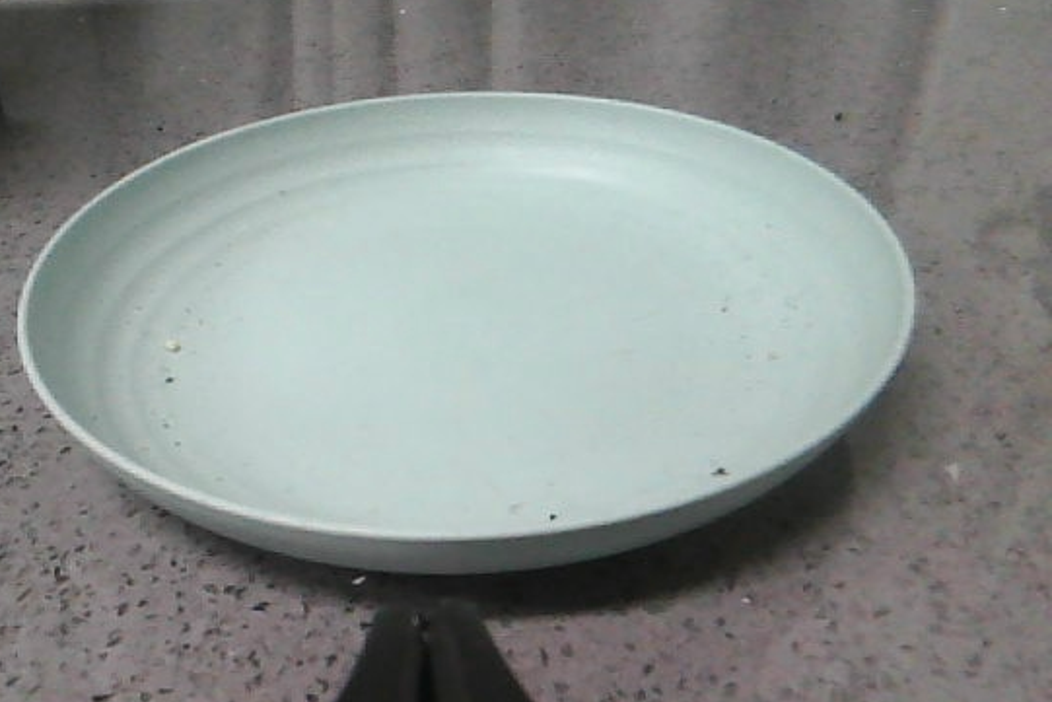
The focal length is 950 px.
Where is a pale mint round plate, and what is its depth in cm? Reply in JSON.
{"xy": [465, 331], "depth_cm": 24.1}
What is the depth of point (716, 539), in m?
0.183
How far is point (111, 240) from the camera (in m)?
0.250
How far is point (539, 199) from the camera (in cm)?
29.2
